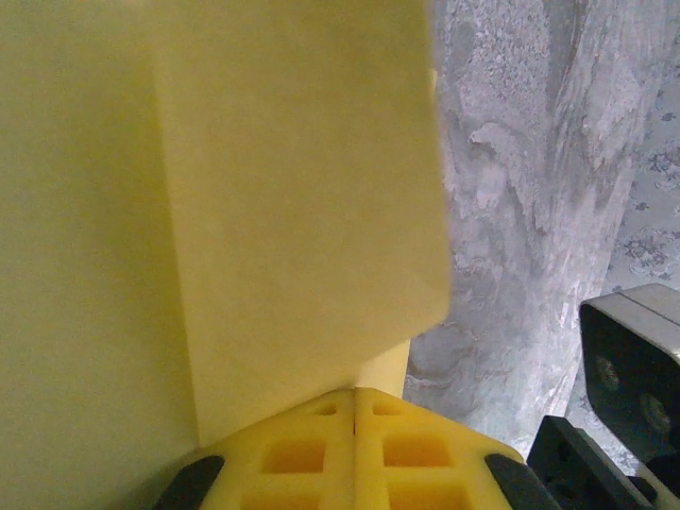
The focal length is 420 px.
<question>Between the point at (x=485, y=129) and the point at (x=334, y=276), which is at greater depth?
a) the point at (x=485, y=129) b) the point at (x=334, y=276)</question>
<answer>a</answer>
<question>Between the sheet at (x=266, y=191) and the point at (x=515, y=89), which is at greater depth?
a) the sheet at (x=266, y=191) b) the point at (x=515, y=89)</question>
<answer>b</answer>
<question>Between the point at (x=455, y=231) and the point at (x=321, y=124), which is at greater depth?
a) the point at (x=455, y=231) b) the point at (x=321, y=124)</question>
<answer>a</answer>
<question>Between the point at (x=425, y=364) and the point at (x=422, y=58), which is at greater depth?
a) the point at (x=422, y=58) b) the point at (x=425, y=364)</question>
<answer>b</answer>
